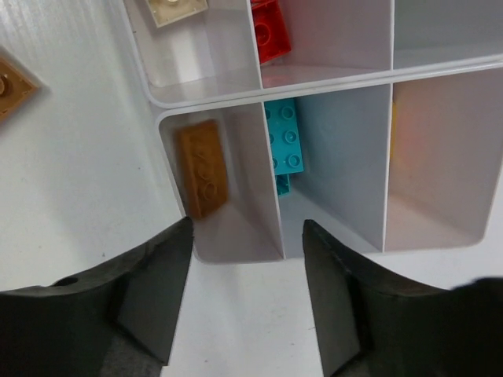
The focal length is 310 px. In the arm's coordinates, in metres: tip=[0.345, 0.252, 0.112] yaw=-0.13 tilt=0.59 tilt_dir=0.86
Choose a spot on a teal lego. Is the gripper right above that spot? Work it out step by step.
Teal lego: pixel (280, 111)
Spot straight below the gripper: (216, 178)
Error right in the image ≈ 0.044 m
Error up in the image ≈ 0.042 m
Image right, in the arm's axes = (cos(yaw), sin(yaw)) = (cos(-0.13), sin(-0.13)) = (0.992, -0.130)
Image up, in the arm's axes = (-sin(yaw), cos(yaw)) = (0.130, 0.992)
Move = error right × image right + error up × image up = 0.044 × (0.992, -0.130) + 0.042 × (0.130, 0.992) = (0.049, 0.036) m
Target = tip + move = (0.345, 0.252) + (0.049, 0.036) = (0.394, 0.288) m
Length of the move = √(0.049² + 0.036²) = 0.061 m
Lined up (within 0.02 m)? 0.061 ≥ 0.02, so no
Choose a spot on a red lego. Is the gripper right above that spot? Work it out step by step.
Red lego: pixel (273, 41)
Spot straight below the gripper: (216, 178)
Error right in the image ≈ 0.042 m
Error up in the image ≈ 0.085 m
Image right, in the arm's axes = (cos(yaw), sin(yaw)) = (cos(-0.13), sin(-0.13)) = (0.992, -0.130)
Image up, in the arm's axes = (-sin(yaw), cos(yaw)) = (0.130, 0.992)
Move = error right × image right + error up × image up = 0.042 × (0.992, -0.130) + 0.085 × (0.130, 0.992) = (0.053, 0.079) m
Target = tip + move = (0.345, 0.252) + (0.053, 0.079) = (0.398, 0.331) m
Length of the move = √(0.053² + 0.079²) = 0.095 m
Lined up (within 0.02 m)? 0.095 ≥ 0.02, so no
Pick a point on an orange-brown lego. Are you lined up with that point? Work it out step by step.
Orange-brown lego: pixel (200, 147)
Spot straight below the gripper: (216, 178)
Error right in the image ≈ -0.010 m
Error up in the image ≈ 0.024 m
Image right, in the arm's axes = (cos(yaw), sin(yaw)) = (cos(-0.13), sin(-0.13)) = (0.992, -0.130)
Image up, in the arm's axes = (-sin(yaw), cos(yaw)) = (0.130, 0.992)
Move = error right × image right + error up × image up = -0.010 × (0.992, -0.130) + 0.024 × (0.130, 0.992) = (-0.007, 0.025) m
Target = tip + move = (0.345, 0.252) + (-0.007, 0.025) = (0.338, 0.277) m
Length of the move = √((-0.007)² + 0.025²) = 0.026 m
Lined up (within 0.02 m)? 0.026 ≥ 0.02, so no
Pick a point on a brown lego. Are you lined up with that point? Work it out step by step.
Brown lego: pixel (16, 88)
Spot straight below the gripper: (216, 178)
Error right in the image ≈ -0.107 m
Error up in the image ≈ 0.060 m
Image right, in the arm's axes = (cos(yaw), sin(yaw)) = (cos(-0.13), sin(-0.13)) = (0.992, -0.130)
Image up, in the arm's axes = (-sin(yaw), cos(yaw)) = (0.130, 0.992)
Move = error right × image right + error up × image up = -0.107 × (0.992, -0.130) + 0.060 × (0.130, 0.992) = (-0.098, 0.073) m
Target = tip + move = (0.345, 0.252) + (-0.098, 0.073) = (0.247, 0.325) m
Length of the move = √((-0.098)² + 0.073²) = 0.122 m
Lined up (within 0.02 m)? 0.122 ≥ 0.02, so no
